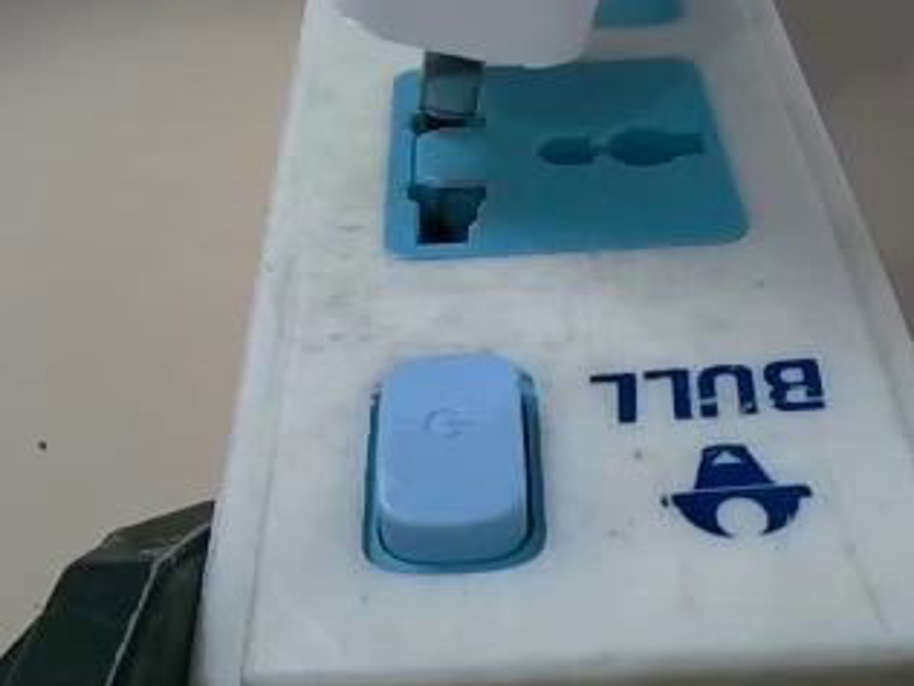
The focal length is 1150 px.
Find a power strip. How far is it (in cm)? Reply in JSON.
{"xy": [603, 562], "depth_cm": 7.7}
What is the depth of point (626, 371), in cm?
8.9
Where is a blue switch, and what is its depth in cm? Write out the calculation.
Location: (446, 499)
Endpoints: (374, 463), (527, 463)
Span in pixels = 527 - 374 = 153 px
Physical span ~ 1.1 cm
Distance = focal length * physical span / span in pixels = 1150 * 1.1 / 153 = 8.3 cm
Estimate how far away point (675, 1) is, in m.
0.13
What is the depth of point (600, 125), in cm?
11.1
